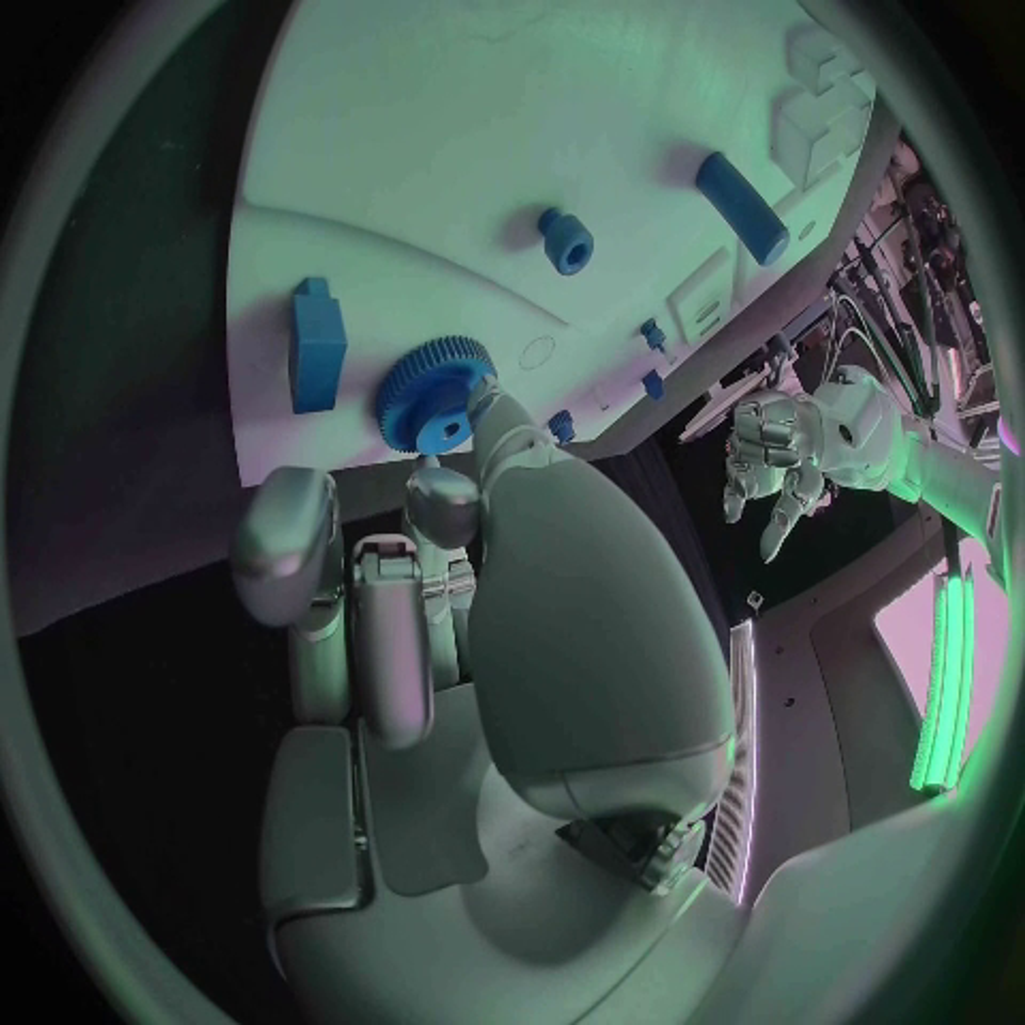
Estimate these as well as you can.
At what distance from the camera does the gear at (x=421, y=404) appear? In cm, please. 11.6 cm
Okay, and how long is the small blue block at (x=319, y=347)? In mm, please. 31 mm
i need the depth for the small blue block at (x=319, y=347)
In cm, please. 5.6 cm
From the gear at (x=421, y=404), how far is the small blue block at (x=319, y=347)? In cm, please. 6.1 cm
